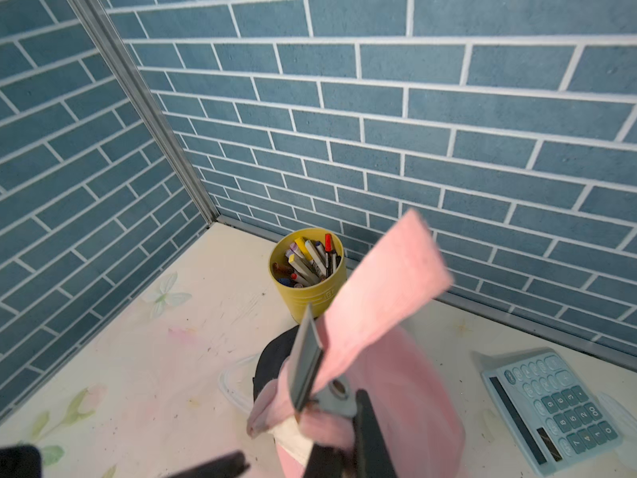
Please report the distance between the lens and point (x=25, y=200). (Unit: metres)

0.522

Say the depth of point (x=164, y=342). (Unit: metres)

0.552

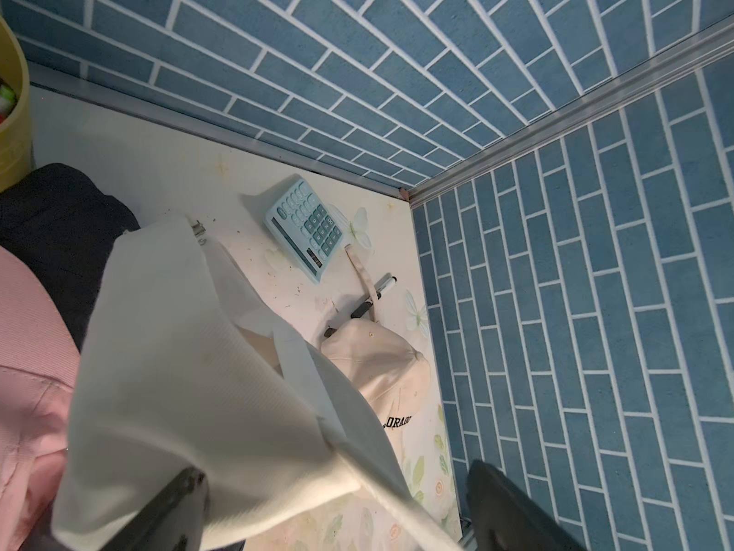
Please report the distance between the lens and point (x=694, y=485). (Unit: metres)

0.493

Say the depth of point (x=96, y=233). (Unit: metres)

0.231

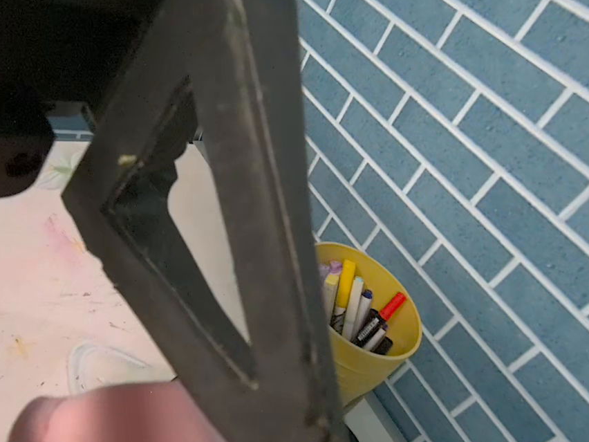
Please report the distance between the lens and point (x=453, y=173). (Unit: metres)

0.495

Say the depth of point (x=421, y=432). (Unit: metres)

0.536

